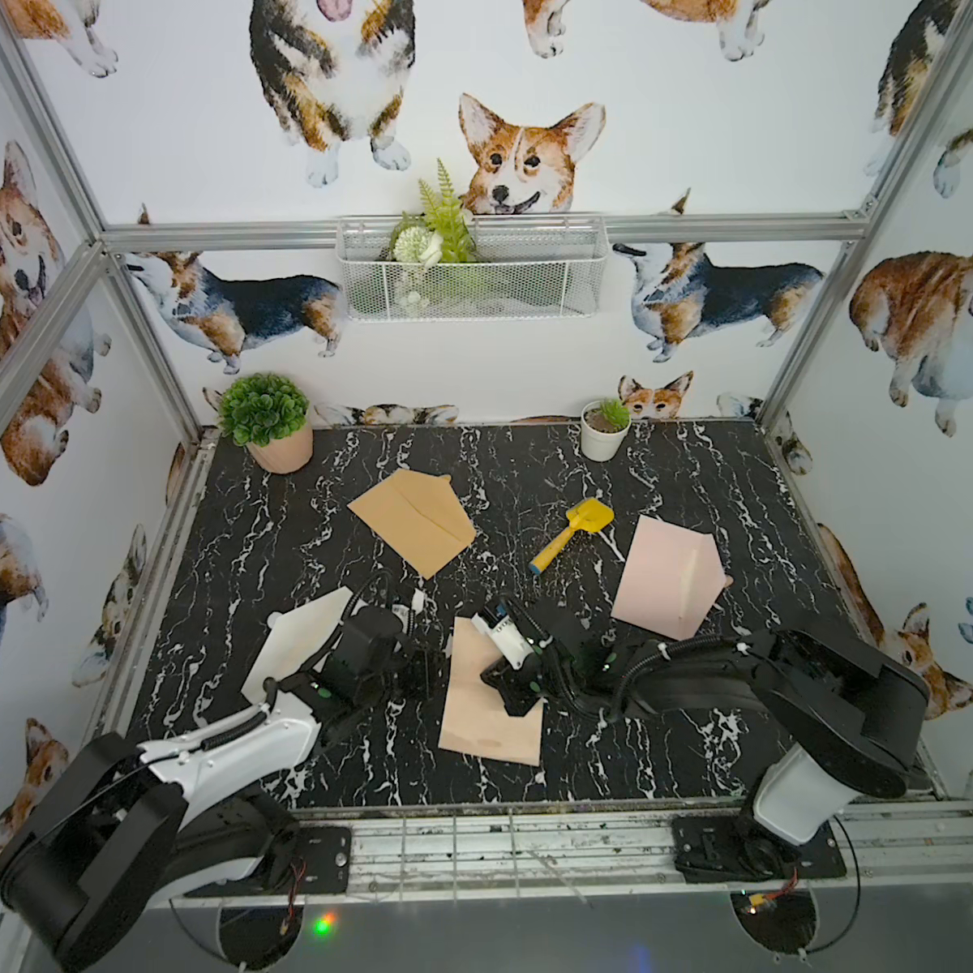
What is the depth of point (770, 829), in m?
0.637
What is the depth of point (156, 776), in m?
0.458
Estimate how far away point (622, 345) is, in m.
1.148
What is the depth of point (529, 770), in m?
0.822
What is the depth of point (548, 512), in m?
1.101
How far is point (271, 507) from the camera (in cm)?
111.7
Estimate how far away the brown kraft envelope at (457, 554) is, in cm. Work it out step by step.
Endpoints: (437, 576), (477, 531)
Physical size ≈ 10.7 cm
Size in pixels = √((477 − 437)² + (576 − 531)²) = 60 px
Focal length ≈ 610 px
Distance from the camera = focal length × physical size ÷ size in pixels = 610 × 10.7 ÷ 60 = 108.8 cm
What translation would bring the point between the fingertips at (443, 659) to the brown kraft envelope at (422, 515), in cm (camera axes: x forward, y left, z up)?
22.1, 4.3, 19.4
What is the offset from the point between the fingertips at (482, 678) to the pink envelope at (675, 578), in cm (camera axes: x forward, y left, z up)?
12.0, -32.6, 12.6
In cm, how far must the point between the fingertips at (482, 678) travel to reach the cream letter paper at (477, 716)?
5.3
